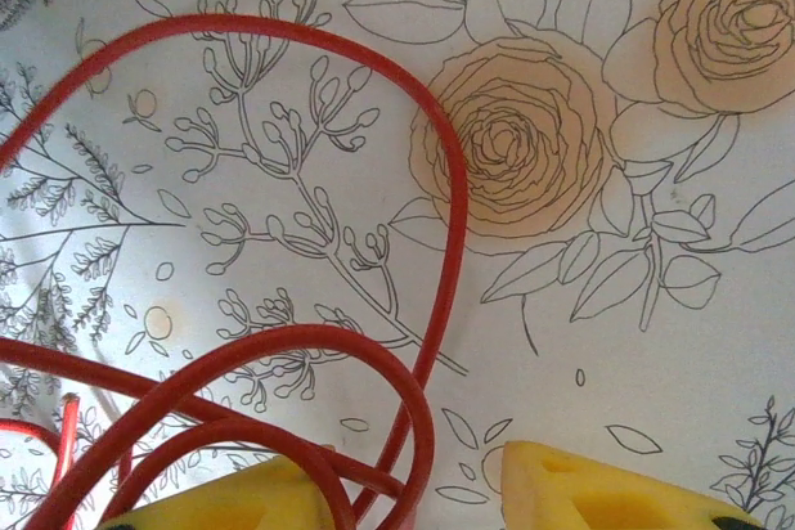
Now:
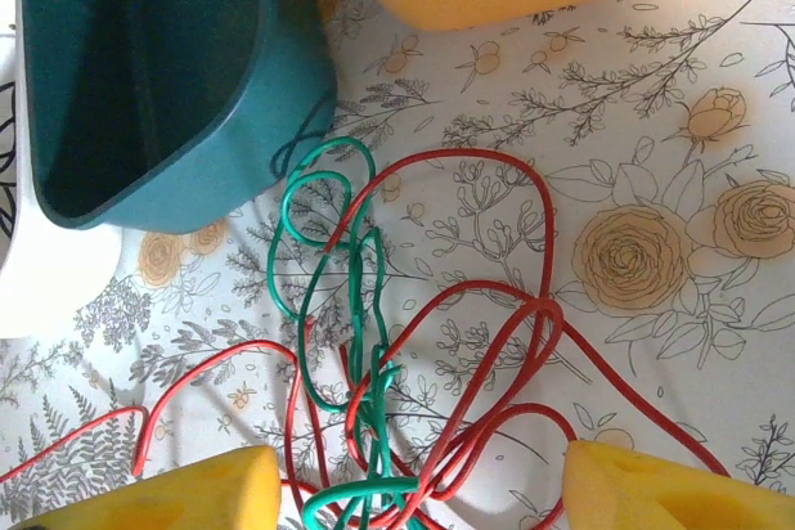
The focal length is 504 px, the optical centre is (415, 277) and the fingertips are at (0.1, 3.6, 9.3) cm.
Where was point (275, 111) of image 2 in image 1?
out of view
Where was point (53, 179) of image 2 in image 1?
out of view
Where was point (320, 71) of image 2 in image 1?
out of view
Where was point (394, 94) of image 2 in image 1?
out of view
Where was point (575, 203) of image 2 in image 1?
[402, 50]
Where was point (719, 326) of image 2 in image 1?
[673, 250]
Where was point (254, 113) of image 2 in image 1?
out of view
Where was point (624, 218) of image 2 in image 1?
[491, 66]
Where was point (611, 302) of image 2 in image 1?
[484, 229]
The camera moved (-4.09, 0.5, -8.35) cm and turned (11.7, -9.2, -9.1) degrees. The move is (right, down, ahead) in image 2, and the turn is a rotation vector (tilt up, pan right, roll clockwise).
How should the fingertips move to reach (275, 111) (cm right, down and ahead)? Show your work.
Match in image 1: out of view, so can't triangulate
Depth ≈ 21.7 cm
Right of the camera = (x - centre x) * depth / focal length = (275 - 415) * 21.7 / 504 = -6.0 cm
Down from the camera = (y - centre y) * depth / focal length = (111 - 277) * 21.7 / 504 = -7.1 cm
Offset = (right, down, depth) - fingertips = (-6.0, -7.1, 21.7) - (0.1, 3.6, 9.3) = (-6.1, -10.7, 12.4) cm
Between the fingers? no
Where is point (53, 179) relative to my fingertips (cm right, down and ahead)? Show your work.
Match in image 1: out of view, so can't triangulate
Depth ≈ 25.3 cm
Right of the camera ≈ -18.5 cm
Down from the camera ≈ -5.0 cm
Offset = (right, down, depth) - fingertips = (-18.5, -5.0, 25.3) - (0.1, 3.6, 9.3) = (-18.6, -8.6, 16.0) cm
Between the fingers? no
